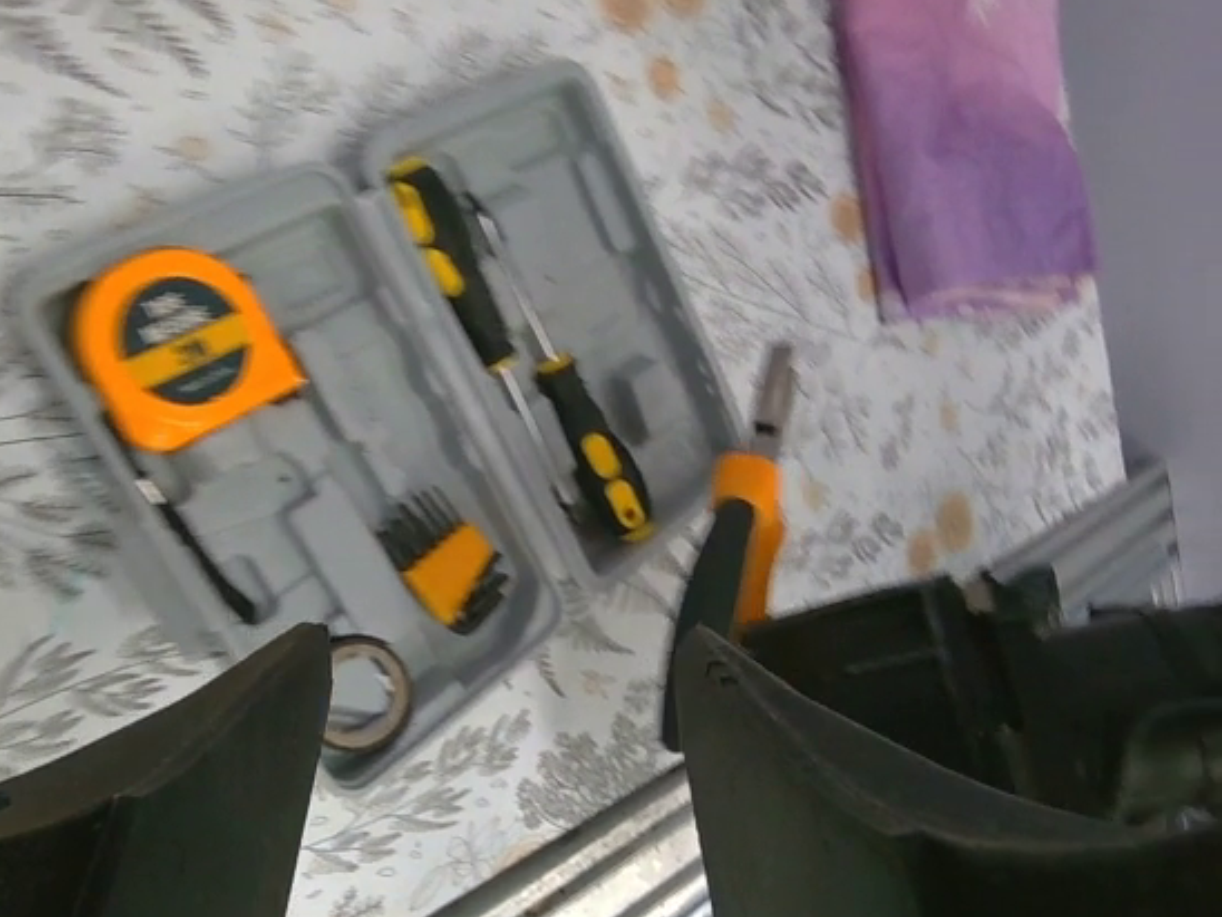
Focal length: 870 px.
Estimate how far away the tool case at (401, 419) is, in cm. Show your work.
Real size: about 19.9 cm
Edges: (290, 169), (511, 666)
Apparent size = sqrt((511 - 290)^2 + (666 - 169)^2) = 544 px
Depth = focal length * real size / apparent size = 870 * 19.9 / 544 = 31.8 cm
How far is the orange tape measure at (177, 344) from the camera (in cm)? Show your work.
Real size: about 5.7 cm
Edges: (129, 259), (223, 424)
Apparent size = sqrt((223 - 129)^2 + (424 - 259)^2) = 190 px
Depth = focal length * real size / apparent size = 870 * 5.7 / 190 = 26.1 cm
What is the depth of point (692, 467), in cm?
41.0
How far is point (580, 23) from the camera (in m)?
0.39
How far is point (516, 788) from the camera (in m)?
0.37
